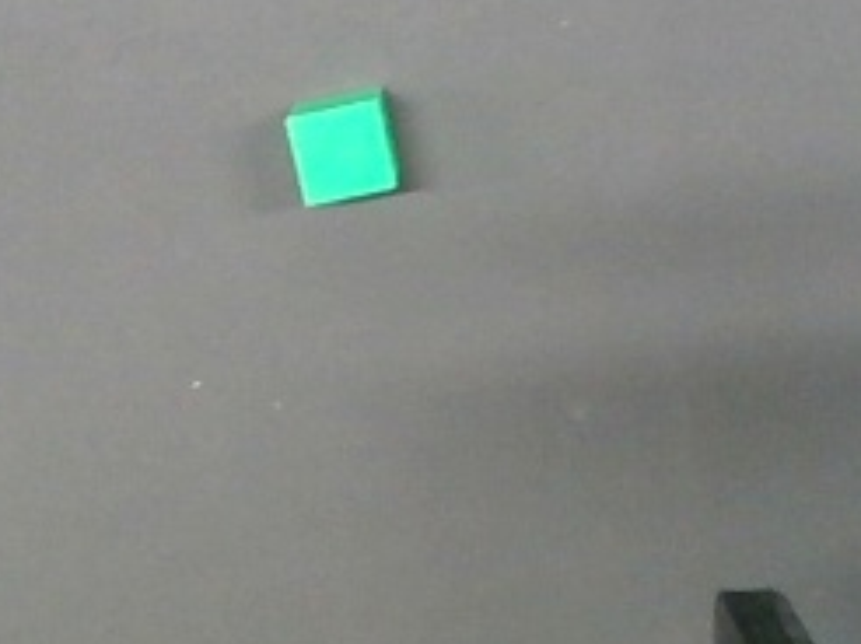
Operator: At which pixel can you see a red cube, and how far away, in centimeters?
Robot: No red cube in this image.
